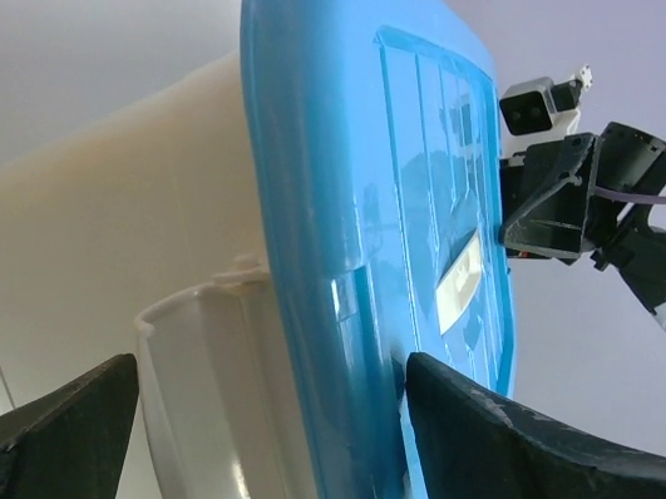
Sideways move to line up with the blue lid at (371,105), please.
right by 2.6 cm

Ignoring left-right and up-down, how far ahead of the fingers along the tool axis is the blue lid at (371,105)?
3.2 cm

